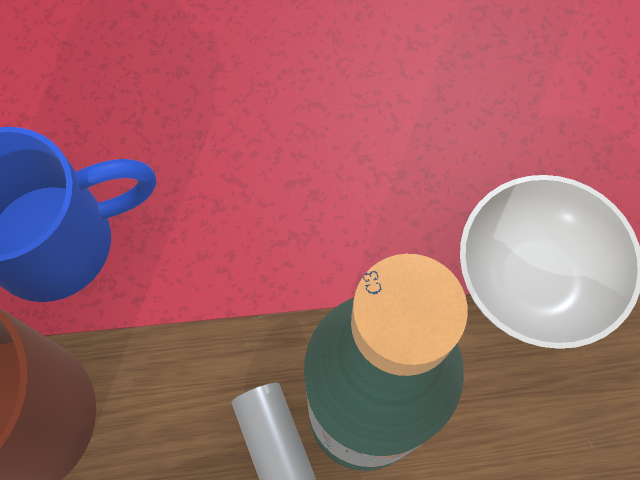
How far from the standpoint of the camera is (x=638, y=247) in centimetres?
42.0

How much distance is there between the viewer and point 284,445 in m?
0.392

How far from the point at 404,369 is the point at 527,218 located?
267 mm

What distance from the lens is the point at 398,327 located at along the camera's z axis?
0.665 ft

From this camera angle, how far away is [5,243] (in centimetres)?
45.0

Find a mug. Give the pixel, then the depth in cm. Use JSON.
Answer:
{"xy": [39, 206], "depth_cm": 45.7}

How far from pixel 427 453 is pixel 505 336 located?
0.079 m

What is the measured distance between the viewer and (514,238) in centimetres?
45.0

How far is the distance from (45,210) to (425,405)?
0.286 metres

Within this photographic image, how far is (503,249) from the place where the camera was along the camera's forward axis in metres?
0.448

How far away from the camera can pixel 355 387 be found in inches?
10.03

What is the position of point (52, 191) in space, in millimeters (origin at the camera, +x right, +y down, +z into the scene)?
(-158, -29, 460)

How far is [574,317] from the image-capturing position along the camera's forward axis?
43.1 centimetres

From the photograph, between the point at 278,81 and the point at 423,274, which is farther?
the point at 278,81

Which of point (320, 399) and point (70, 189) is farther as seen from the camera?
point (70, 189)

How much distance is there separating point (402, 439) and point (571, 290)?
20.4cm

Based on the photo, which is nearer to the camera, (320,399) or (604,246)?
(320,399)

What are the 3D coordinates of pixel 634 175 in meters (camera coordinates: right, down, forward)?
(0.189, -0.039, 0.467)
